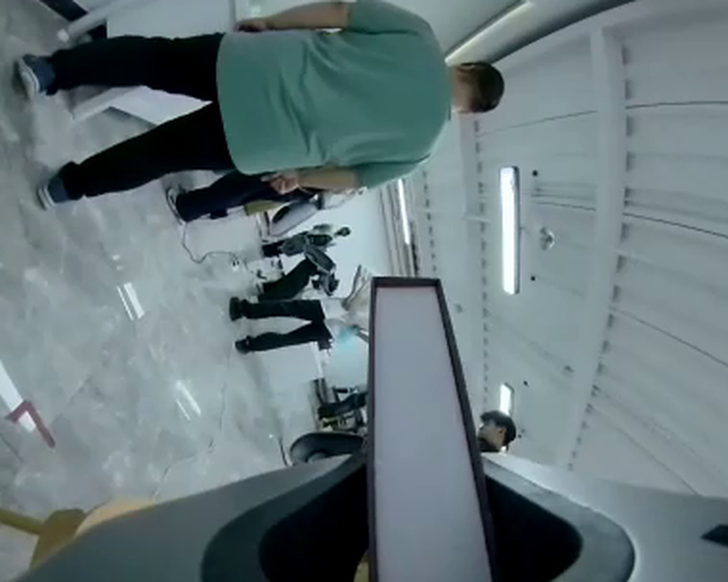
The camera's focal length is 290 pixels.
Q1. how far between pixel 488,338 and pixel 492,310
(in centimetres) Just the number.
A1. 56

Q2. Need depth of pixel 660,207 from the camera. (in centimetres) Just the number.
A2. 126

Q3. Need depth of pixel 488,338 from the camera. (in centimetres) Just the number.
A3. 405

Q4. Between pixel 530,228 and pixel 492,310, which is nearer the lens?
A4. pixel 530,228

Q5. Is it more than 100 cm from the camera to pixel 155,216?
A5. Yes

